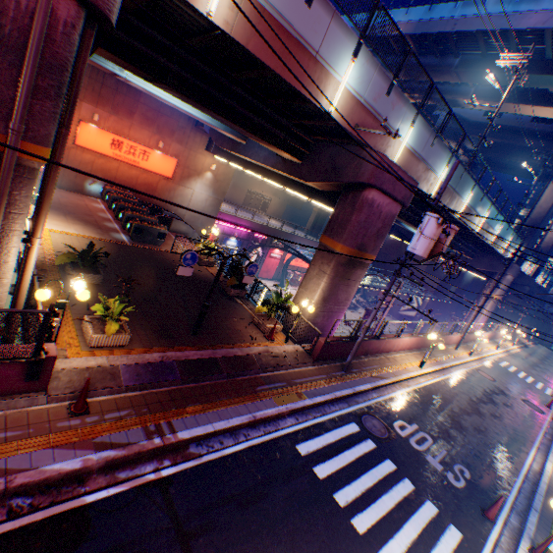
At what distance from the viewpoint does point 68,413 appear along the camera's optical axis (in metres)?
7.24

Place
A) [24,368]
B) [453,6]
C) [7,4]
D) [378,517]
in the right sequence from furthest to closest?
[453,6] > [378,517] > [24,368] > [7,4]

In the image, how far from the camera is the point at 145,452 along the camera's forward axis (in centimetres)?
724

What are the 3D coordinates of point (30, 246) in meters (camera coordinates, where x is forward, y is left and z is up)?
(7.53, 5.73, 0.74)

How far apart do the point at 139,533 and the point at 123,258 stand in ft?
39.1

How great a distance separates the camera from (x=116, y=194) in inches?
841

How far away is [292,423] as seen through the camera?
33.4ft

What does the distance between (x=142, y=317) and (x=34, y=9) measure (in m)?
8.60

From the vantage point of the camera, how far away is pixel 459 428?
14.4 m

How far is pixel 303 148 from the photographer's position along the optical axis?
14913 millimetres

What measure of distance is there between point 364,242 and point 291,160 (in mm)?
5786

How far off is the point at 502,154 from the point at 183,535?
58861mm

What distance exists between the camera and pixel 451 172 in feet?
38.9

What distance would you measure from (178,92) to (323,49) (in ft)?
17.3

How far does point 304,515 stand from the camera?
753cm

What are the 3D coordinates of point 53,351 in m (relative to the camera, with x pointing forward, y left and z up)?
(7.29, 4.98, -1.65)

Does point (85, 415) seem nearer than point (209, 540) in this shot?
No

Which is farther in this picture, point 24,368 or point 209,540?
point 24,368

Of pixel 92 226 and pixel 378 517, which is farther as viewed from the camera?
pixel 92 226

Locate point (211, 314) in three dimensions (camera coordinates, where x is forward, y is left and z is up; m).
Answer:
(13.80, 2.79, -1.62)

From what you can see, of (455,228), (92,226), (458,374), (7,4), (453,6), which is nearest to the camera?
(7,4)

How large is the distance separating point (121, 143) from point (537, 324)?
240 feet

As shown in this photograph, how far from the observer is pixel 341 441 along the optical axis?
10360 millimetres
